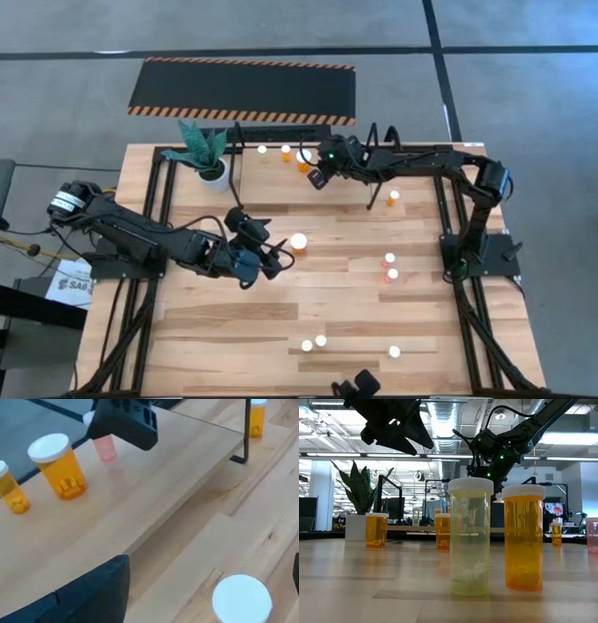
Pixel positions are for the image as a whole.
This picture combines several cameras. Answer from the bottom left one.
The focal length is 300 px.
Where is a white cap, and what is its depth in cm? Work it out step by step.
Pixel: (243, 615)
Edges: (213, 589), (268, 616)
Apparent span = √((268 − 213)² + (616 − 589)²) = 61 px
Real span ≈ 4.4 cm
Depth = focal length × real span ÷ apparent span = 300 × 4.4 ÷ 61 = 21.6 cm
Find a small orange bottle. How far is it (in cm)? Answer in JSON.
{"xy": [4, 485], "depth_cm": 32.4}
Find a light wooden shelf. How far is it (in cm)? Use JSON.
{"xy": [172, 461], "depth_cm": 38.8}
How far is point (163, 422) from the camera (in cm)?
45.5
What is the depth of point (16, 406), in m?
2.650
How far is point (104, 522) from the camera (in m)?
0.328
